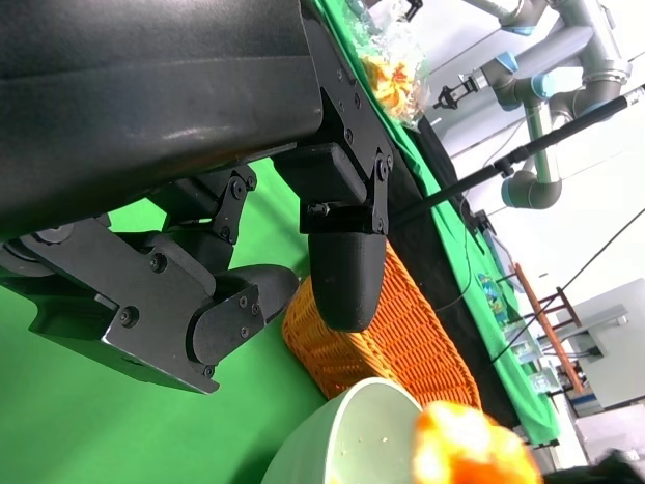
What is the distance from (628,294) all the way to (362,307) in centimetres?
180.1

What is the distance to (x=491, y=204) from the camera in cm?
200.8

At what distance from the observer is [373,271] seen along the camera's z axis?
13.0 centimetres

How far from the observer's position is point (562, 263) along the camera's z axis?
198.3 cm

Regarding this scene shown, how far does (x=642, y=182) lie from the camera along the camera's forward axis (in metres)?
1.802

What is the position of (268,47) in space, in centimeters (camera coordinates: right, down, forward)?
(-1.0, -3.5, 7.4)

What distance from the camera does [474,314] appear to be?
3.094ft

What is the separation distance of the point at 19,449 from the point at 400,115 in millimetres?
896

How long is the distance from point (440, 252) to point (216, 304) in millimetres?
877

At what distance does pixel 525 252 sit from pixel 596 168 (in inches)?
19.86

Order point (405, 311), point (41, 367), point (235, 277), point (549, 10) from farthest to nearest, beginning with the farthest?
point (549, 10), point (405, 311), point (41, 367), point (235, 277)

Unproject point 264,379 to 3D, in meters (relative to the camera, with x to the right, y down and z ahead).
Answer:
(-0.046, 0.111, 0.328)

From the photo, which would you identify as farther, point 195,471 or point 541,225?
point 541,225

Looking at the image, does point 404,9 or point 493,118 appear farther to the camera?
point 493,118

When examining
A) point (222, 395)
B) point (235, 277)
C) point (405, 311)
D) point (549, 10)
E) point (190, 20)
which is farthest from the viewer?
point (549, 10)

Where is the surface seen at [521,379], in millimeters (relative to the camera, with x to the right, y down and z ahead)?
(482, 335, 965)

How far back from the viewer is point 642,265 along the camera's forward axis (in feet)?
6.124

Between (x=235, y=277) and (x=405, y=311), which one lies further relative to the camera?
(x=405, y=311)

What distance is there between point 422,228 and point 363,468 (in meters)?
0.651

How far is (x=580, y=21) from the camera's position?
141.5cm

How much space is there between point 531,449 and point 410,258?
59.4 cm

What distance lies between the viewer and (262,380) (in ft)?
1.068

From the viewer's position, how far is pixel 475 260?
1.092 metres
